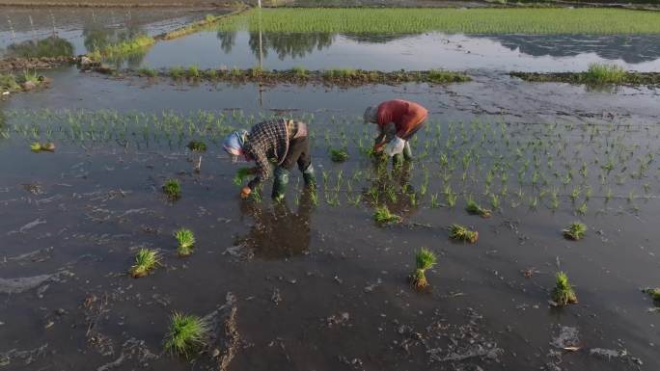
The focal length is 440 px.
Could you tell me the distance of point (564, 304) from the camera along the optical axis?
389cm

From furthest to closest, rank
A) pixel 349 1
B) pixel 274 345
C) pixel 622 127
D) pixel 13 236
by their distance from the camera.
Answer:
pixel 349 1 > pixel 622 127 > pixel 13 236 > pixel 274 345

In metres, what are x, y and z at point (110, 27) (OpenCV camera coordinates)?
(-10.01, -7.22, 20.02)

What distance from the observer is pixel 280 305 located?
152 inches

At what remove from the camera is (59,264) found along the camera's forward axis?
4.34 metres

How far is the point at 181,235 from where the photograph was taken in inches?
179

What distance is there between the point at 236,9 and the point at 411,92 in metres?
20.2

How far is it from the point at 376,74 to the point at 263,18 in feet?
41.4

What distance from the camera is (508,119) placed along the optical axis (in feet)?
28.8

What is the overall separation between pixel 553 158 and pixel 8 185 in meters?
7.90

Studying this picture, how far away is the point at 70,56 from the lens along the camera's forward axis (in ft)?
44.9

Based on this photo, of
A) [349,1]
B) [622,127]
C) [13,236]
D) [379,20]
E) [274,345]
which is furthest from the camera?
[349,1]

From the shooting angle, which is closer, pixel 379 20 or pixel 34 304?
pixel 34 304

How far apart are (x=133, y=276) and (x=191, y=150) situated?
323cm

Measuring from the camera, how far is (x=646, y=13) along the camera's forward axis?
24891mm

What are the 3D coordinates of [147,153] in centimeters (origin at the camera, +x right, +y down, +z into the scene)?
(-290, -50, 696)

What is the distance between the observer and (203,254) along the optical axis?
4566 mm

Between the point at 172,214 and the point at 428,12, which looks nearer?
the point at 172,214

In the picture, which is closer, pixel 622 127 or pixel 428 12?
pixel 622 127

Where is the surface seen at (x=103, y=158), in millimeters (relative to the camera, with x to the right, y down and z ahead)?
(-3474, -415, 6738)

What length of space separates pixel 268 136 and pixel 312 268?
1.51 m

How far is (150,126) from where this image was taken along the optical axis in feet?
26.3

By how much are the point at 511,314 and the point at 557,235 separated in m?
1.61
